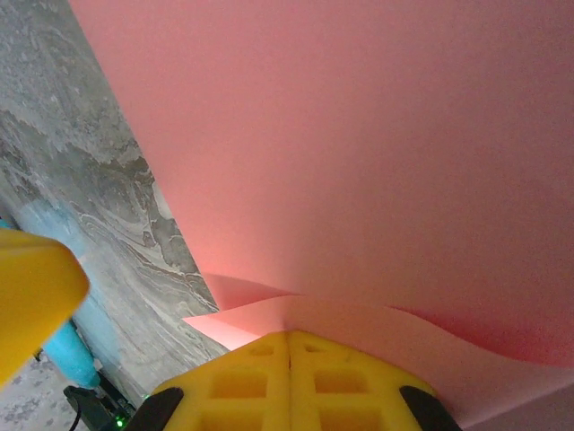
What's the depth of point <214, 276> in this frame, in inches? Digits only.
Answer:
4.1
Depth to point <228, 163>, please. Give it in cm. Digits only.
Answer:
7.6
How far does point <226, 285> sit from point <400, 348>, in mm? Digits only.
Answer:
54
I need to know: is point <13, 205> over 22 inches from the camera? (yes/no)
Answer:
No.
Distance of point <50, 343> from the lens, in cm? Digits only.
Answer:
36.2
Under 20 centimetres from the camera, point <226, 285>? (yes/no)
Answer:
Yes.
